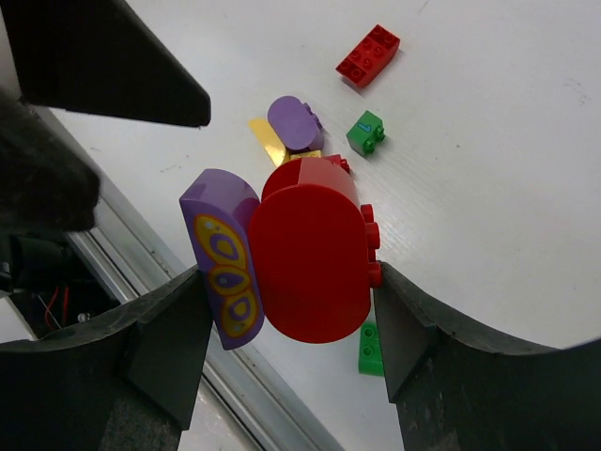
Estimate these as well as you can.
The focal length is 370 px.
The spot at pixel (x=110, y=391) sits sixty-nine millimetres from the camera.
In this image, the depth of the spot at pixel (x=59, y=198) is roughly seventy-one millimetres.
Relative to the camera, the spot at pixel (x=519, y=256) sits at a depth of three hundred twenty-one millimetres.
